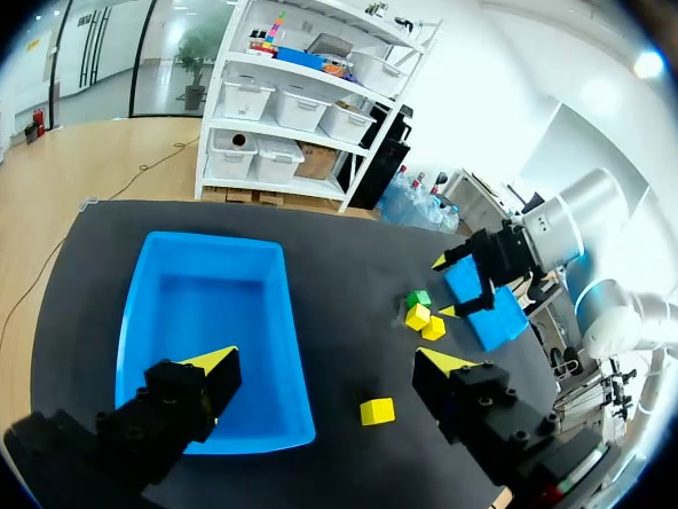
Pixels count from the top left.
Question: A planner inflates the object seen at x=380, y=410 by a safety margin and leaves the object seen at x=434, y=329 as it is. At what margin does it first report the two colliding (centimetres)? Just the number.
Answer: 15

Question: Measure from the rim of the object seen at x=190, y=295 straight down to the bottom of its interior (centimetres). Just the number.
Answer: 7

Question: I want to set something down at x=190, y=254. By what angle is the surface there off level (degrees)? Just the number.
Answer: 89

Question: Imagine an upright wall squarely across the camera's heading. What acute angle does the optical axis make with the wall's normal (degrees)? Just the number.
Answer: 39

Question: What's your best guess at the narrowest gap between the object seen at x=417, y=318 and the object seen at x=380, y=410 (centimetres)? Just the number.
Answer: 15

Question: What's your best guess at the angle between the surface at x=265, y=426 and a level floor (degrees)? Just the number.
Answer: 2

